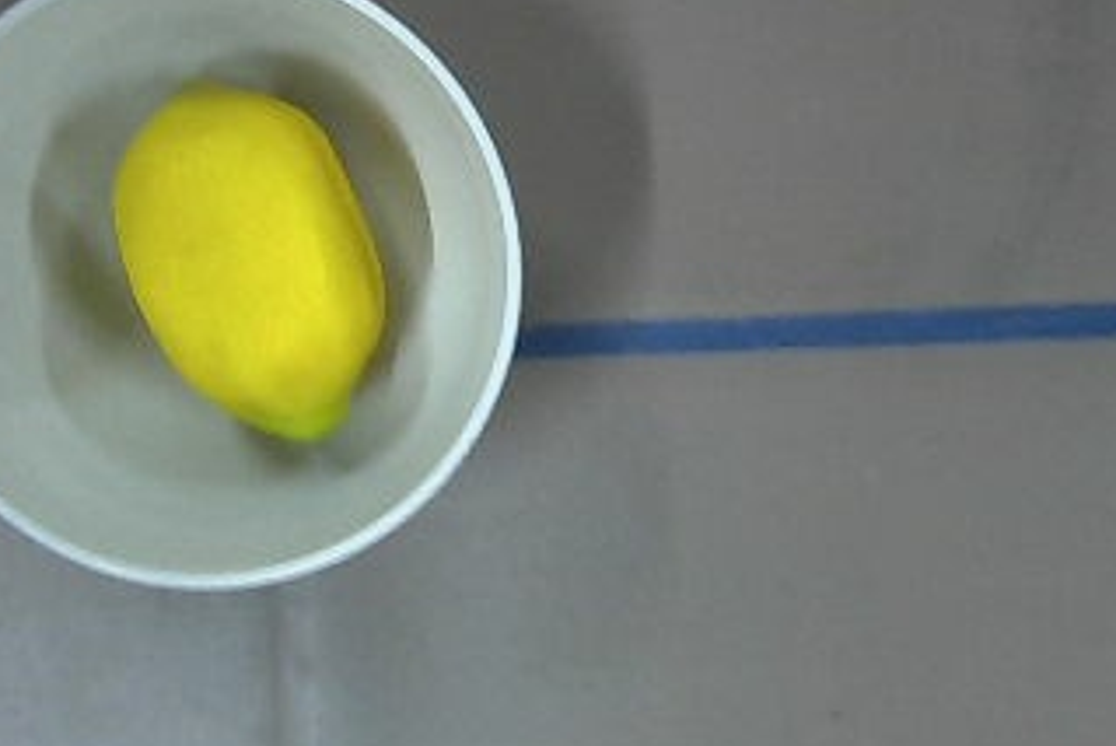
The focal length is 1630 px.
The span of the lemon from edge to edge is 58 mm.
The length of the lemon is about 93 mm.
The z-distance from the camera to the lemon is 395 mm.
